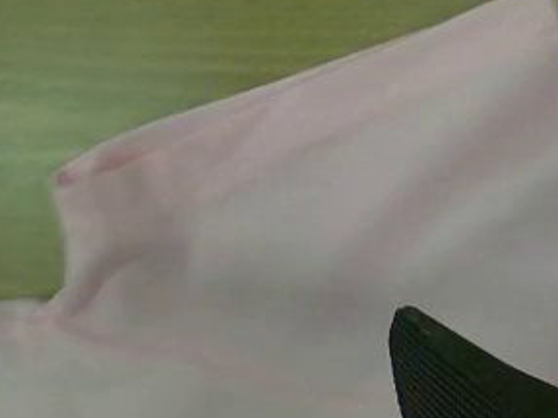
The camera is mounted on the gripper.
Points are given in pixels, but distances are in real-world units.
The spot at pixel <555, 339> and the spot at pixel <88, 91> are 16 cm apart.
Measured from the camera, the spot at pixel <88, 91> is 23 cm away.
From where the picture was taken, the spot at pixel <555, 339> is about 23 cm away.
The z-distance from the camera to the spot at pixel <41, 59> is 23 cm.
